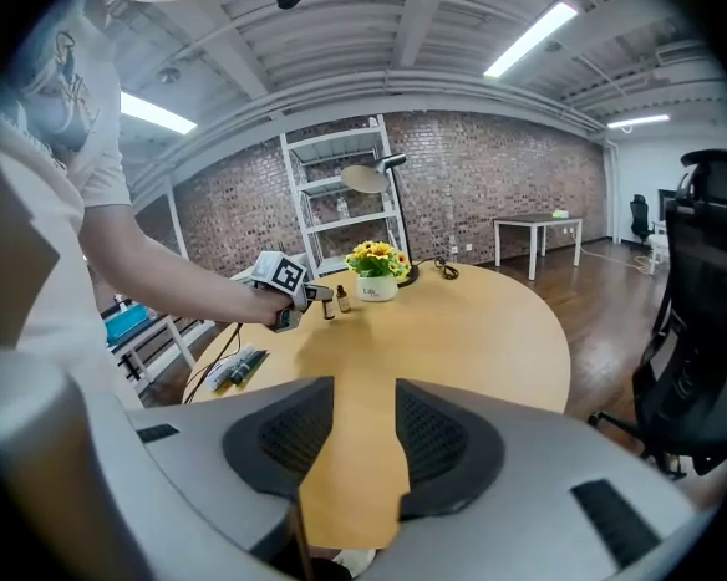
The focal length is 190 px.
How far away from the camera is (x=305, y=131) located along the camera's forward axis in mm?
1953

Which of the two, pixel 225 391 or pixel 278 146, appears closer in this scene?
pixel 225 391

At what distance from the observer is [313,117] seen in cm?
187.4

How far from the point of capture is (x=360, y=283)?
1.907ft

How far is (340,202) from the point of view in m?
1.83

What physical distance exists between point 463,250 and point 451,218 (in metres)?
0.52

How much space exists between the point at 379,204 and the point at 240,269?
7.292 feet

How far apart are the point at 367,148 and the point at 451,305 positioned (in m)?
2.40

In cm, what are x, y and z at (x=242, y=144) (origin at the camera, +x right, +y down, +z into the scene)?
(-169.9, -200.8, 193.2)

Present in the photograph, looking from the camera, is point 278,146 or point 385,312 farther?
point 278,146

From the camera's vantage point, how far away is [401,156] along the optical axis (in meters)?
0.63

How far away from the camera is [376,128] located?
4.796 ft

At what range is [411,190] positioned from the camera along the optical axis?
2260mm

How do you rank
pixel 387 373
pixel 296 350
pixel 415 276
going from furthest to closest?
pixel 415 276, pixel 296 350, pixel 387 373

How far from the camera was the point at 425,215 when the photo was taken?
2365mm

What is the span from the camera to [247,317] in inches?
12.58

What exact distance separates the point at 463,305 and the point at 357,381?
1.058 ft

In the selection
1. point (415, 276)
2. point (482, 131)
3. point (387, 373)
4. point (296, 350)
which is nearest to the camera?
point (387, 373)

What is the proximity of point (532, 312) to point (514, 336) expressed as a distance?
0.344ft

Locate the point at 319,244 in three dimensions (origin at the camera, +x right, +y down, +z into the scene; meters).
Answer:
(-0.598, -0.620, 2.452)

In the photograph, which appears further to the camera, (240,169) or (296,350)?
(240,169)

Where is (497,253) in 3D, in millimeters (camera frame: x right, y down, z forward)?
(2049, -567, 2469)

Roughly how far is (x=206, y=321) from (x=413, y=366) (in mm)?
3679
